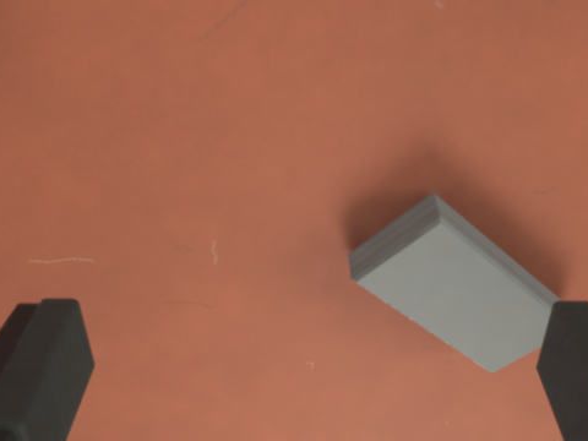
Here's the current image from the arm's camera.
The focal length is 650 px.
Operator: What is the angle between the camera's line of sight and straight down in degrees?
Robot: About 42 degrees
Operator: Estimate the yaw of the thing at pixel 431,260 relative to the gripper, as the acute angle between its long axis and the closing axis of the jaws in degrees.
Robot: About 45 degrees
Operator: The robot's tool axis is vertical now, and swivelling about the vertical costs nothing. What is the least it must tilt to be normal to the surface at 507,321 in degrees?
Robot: About 0 degrees
